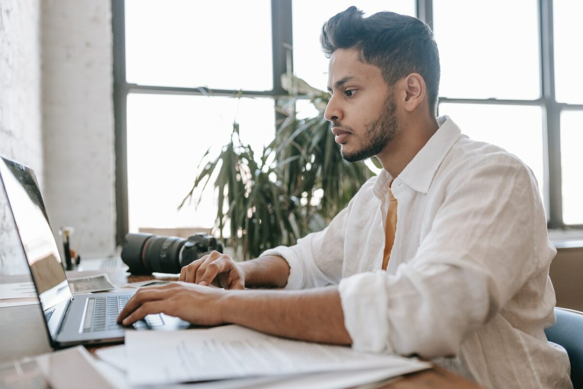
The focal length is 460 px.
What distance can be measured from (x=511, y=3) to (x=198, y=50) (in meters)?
2.74

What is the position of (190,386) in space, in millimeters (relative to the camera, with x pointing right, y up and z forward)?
(-104, -197, 468)

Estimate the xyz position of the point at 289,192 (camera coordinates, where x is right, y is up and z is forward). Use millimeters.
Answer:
(-13, 10, 2727)

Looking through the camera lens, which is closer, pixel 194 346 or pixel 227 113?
pixel 194 346

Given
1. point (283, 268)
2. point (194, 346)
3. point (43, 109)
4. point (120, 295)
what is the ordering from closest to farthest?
1. point (194, 346)
2. point (120, 295)
3. point (283, 268)
4. point (43, 109)

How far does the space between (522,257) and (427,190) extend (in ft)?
1.06

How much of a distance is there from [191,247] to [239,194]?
107 cm

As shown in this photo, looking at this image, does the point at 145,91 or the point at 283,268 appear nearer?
the point at 283,268

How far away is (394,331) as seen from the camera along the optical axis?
1.94 ft

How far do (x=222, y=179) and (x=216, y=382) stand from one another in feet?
6.67

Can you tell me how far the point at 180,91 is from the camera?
3.15m

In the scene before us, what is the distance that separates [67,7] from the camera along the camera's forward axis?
279cm

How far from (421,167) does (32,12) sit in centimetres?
236

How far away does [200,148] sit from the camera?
3.17 m

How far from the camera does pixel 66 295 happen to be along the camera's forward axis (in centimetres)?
97

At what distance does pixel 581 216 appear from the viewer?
396 centimetres

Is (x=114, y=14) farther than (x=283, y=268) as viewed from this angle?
Yes

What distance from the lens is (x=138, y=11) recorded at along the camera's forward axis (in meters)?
3.13

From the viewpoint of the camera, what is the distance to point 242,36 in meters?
3.33

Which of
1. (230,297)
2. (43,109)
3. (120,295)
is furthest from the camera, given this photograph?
(43,109)

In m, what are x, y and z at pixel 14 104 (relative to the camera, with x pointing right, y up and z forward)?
(-1.17, 0.38, 1.92)

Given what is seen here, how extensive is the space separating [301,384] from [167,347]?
0.20m

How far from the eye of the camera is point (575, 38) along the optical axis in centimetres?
405
